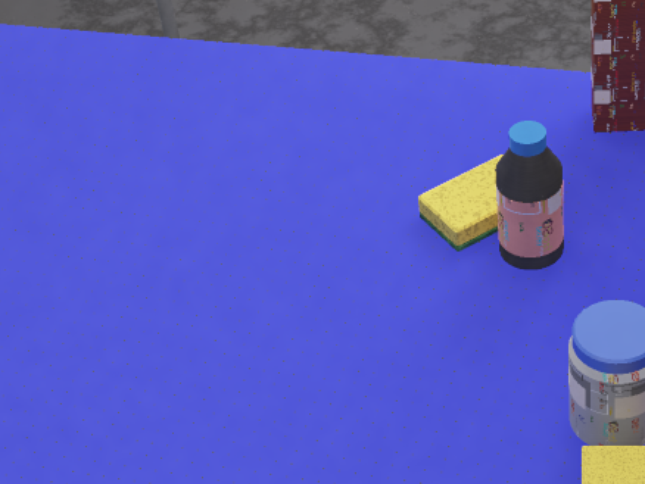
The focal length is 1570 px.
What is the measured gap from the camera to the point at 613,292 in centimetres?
129.1

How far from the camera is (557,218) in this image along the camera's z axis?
129.5 cm

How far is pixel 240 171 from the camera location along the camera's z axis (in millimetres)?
1464

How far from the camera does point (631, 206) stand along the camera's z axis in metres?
1.366

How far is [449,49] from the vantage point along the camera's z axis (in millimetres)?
2870

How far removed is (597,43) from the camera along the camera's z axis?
1.378 meters

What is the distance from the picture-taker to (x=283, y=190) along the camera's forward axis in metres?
1.437

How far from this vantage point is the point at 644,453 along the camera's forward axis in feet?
3.654
